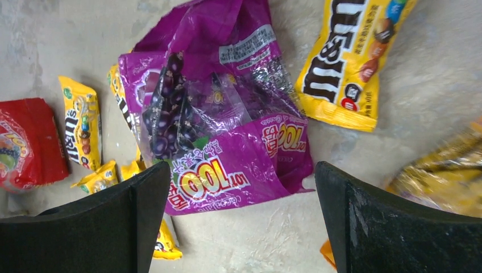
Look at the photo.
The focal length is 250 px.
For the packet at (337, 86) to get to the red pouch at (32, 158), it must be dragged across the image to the left.
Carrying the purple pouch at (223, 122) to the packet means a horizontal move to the right in the frame.
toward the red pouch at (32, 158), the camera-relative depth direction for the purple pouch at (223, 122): farther
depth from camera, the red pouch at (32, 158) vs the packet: farther
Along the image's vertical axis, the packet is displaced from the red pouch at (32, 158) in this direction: up.
